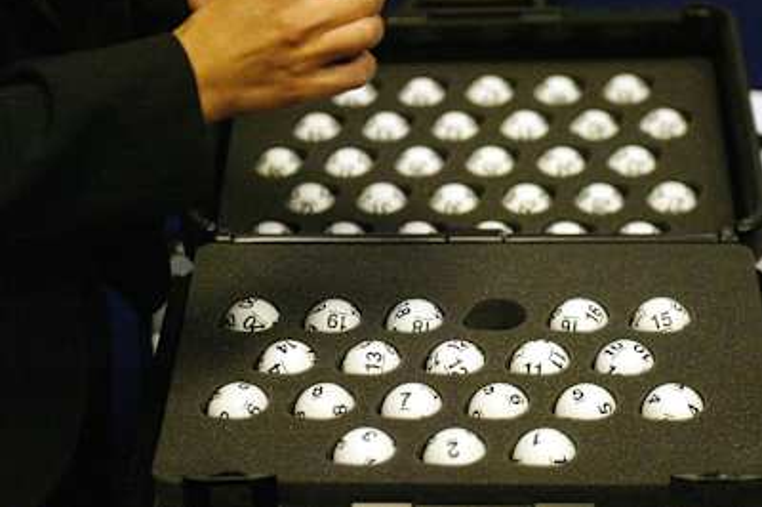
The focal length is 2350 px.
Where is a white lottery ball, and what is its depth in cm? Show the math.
Position in the image: (673, 403)
Edge pixels: (642, 405), (703, 401)
Size in the image = √((703 − 642)² + (405 − 401)²) = 61 px
True size ≈ 3.8 cm
Depth = focal length × true size / size in the image = 2350 × 3.8 / 61 = 146.4 cm
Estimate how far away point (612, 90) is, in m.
1.838
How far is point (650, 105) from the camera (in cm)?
181.8
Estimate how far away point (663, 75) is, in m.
1.849
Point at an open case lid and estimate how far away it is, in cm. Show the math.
Position in the image: (528, 56)
Edge pixels: (231, 136), (745, 98)
Size in the image = √((745 − 231)² + (136 − 98)²) = 515 px
True size ≈ 40.8 cm
Depth = focal length × true size / size in the image = 2350 × 40.8 / 515 = 186.2 cm
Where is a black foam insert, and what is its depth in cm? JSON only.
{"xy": [458, 292], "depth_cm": 158.2}
